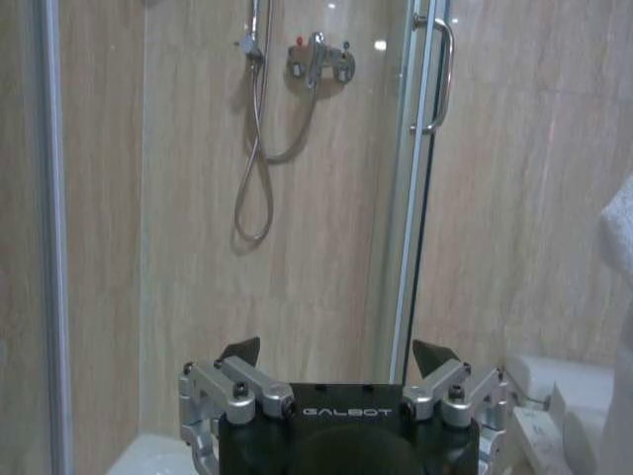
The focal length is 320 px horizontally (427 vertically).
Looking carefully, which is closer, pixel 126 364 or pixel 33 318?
pixel 33 318

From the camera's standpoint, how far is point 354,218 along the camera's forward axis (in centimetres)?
100.5

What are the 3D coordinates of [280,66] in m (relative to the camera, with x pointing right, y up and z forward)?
(-0.125, 0.404, 0.993)

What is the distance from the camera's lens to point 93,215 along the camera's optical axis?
2.866 feet

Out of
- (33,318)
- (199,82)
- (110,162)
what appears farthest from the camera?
(199,82)

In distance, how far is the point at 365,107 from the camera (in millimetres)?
985

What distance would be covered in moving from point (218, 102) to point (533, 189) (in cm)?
98.8

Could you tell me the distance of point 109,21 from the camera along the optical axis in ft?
2.837

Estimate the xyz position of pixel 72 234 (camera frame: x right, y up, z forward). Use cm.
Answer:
(-60.0, 1.4, 77.7)

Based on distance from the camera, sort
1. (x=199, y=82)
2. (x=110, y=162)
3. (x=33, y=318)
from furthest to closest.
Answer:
(x=199, y=82)
(x=110, y=162)
(x=33, y=318)

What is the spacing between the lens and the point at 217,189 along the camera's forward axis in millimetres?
1025

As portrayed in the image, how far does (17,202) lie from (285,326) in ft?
2.275

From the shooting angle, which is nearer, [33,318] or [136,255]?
[33,318]

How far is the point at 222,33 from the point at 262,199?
15.89 inches

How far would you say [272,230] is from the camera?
3.356 ft

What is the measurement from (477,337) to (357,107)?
65.3cm

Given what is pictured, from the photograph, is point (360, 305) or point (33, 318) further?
point (360, 305)

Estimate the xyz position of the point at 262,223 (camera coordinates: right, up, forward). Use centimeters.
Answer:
(-18.4, 4.4, 102.3)

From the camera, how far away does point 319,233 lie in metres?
1.014

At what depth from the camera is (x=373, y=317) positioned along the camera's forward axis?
1.012 meters

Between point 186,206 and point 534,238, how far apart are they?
1.086 metres

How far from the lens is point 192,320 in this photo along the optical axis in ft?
3.474

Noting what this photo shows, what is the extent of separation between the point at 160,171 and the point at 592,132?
132.5cm
